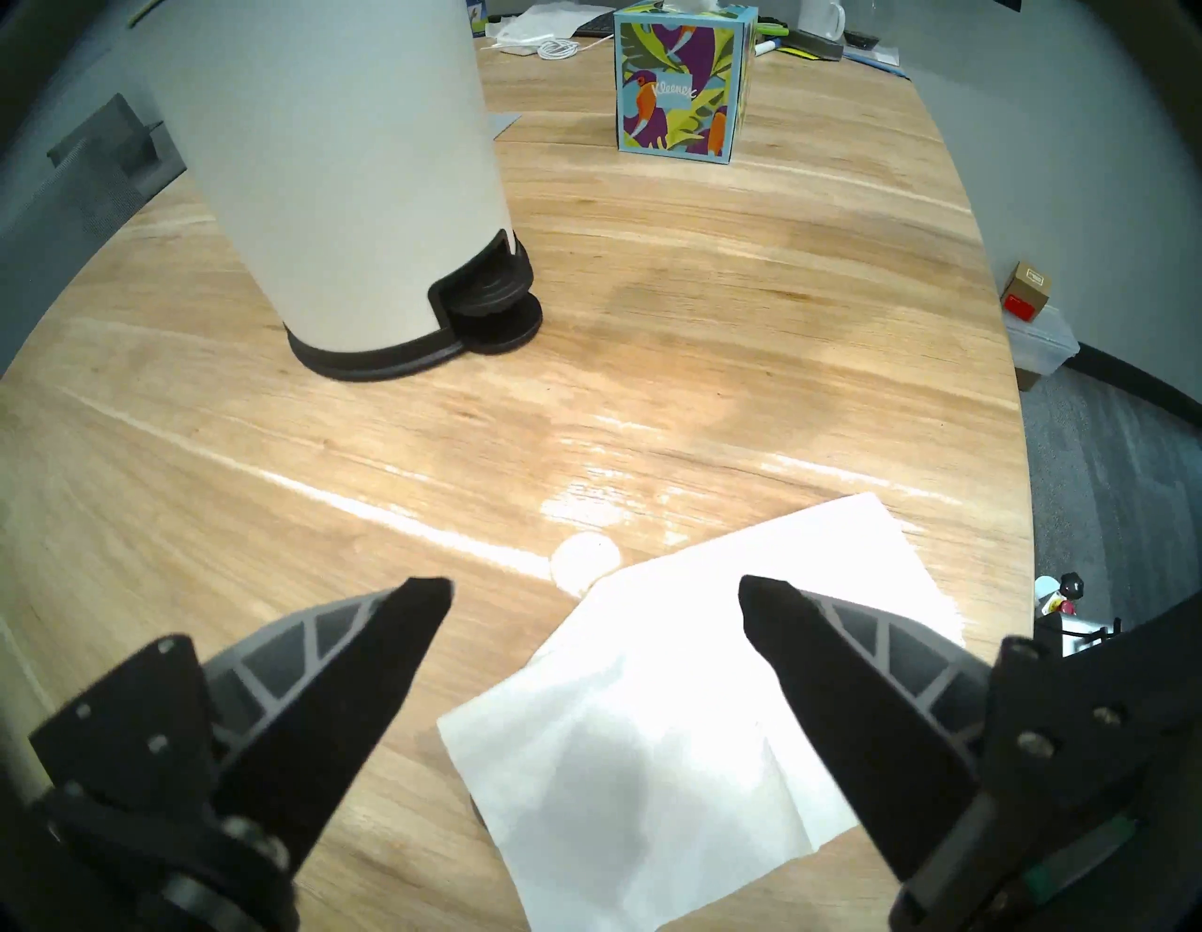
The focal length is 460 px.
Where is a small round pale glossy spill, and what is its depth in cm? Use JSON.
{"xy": [586, 557], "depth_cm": 21.2}
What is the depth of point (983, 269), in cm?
31.9
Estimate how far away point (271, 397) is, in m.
0.279
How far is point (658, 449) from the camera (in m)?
0.242
